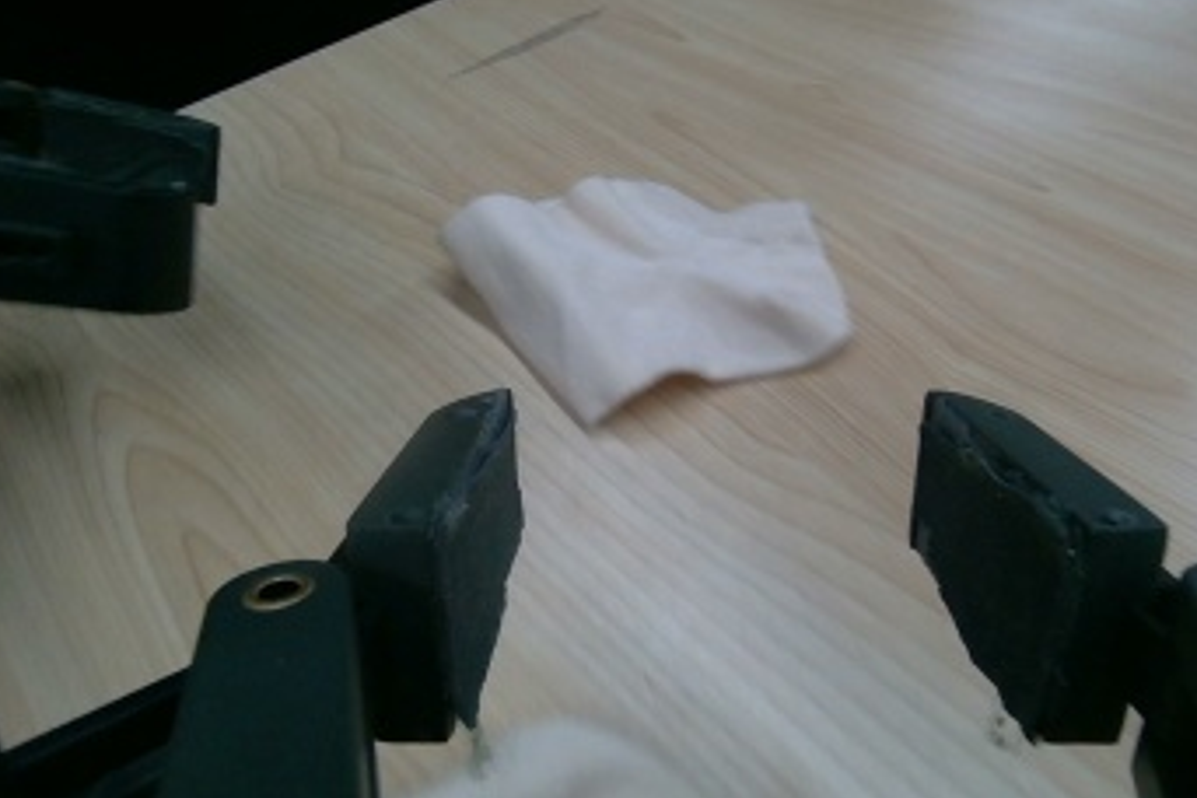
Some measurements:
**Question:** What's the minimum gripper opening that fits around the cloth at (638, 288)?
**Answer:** 107 mm or so.

